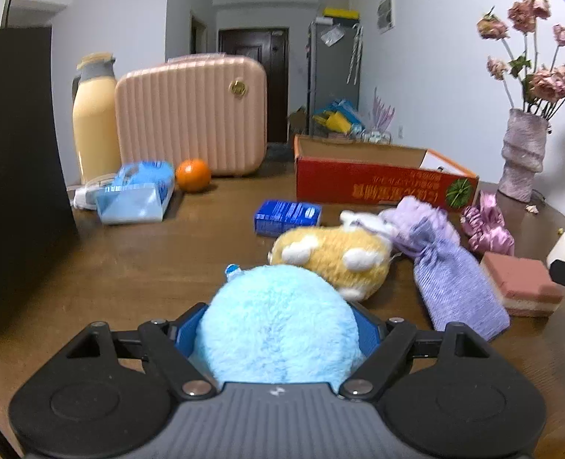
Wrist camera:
The yellow plush toy near (336, 259) is how far from the camera? Say it as you would aloud. twenty-one centimetres
How far are the fluffy light-blue plush ball near (280, 325) and the blue tissue pack near (136, 192) from each other? Say it as you would aloud. thirty-two centimetres
Quick one: the pink suitcase near (191, 115) or the lavender drawstring pouch near (454, 277), which is farther out from the camera? the pink suitcase
I want to know how far the lavender drawstring pouch near (454, 277) is from the small blue box near (288, 216). Say it as you would aloud. nineteen centimetres
Camera-to-small blue box near (288, 216) range? Say it as you would aloud. thirty-two centimetres
Work out how far the fluffy light-blue plush ball near (280, 325) is from the camera's viewpoint. Say it as you would aloud. eleven centimetres
Find the depth of the yellow flask near (94, 122). Say it as you would aloud. forty-six centimetres
